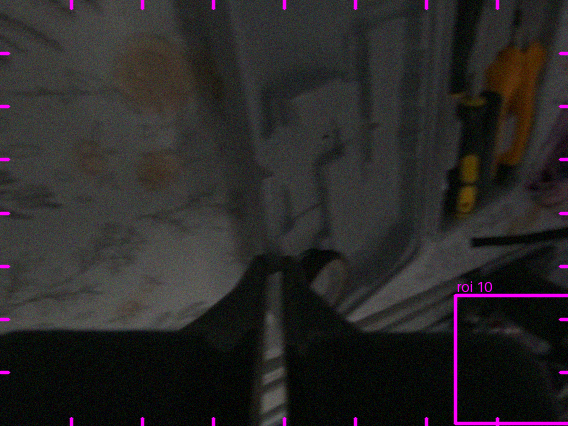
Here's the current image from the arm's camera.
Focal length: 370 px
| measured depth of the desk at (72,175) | 14.0 cm |
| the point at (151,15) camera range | 13.5 cm |
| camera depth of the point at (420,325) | 35.2 cm |
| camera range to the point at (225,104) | 14.9 cm |
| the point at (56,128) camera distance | 13.1 cm |
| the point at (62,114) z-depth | 13.1 cm |
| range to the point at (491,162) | 25.6 cm |
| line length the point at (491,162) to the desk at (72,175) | 25.5 cm |
